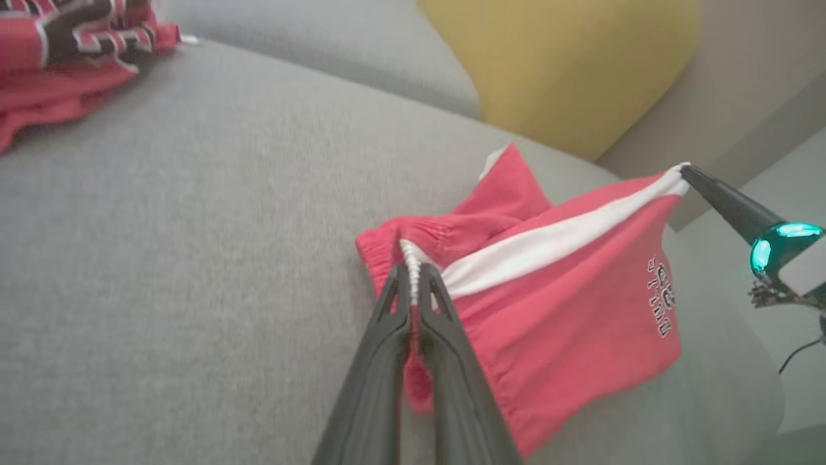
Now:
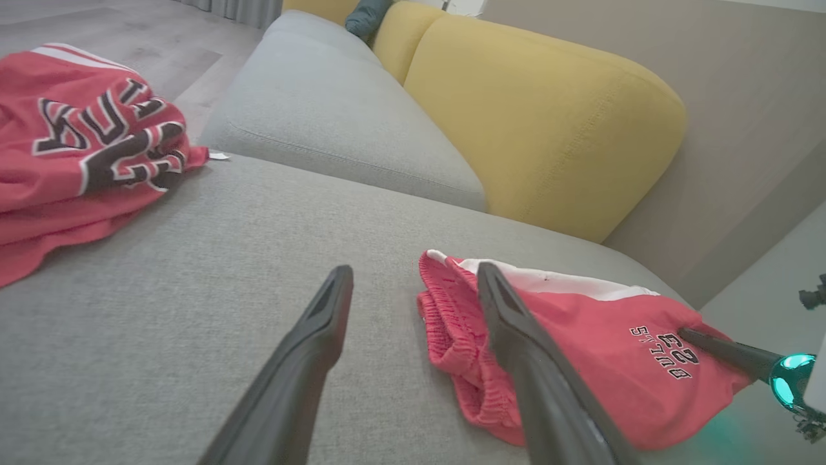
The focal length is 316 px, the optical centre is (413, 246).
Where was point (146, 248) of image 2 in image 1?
[124, 132]
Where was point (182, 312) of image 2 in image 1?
[174, 196]
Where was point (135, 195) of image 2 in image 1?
[104, 72]
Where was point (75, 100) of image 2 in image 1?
out of view
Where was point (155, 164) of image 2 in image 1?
[122, 37]
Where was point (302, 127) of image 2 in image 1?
[281, 14]
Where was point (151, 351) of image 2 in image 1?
[146, 231]
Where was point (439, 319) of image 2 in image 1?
moved
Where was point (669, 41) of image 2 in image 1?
out of view
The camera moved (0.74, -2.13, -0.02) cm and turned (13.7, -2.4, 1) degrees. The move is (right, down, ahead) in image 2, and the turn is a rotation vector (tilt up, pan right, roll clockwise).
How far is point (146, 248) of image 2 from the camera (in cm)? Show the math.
Match in image 1: (124, 132)
Lens distortion: too large to triangulate
Estimated depth ≈ 19.6 cm
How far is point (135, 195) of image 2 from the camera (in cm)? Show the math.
Match in image 1: (104, 72)
Lens distortion: too large to triangulate
Estimated depth ≈ 20.4 cm
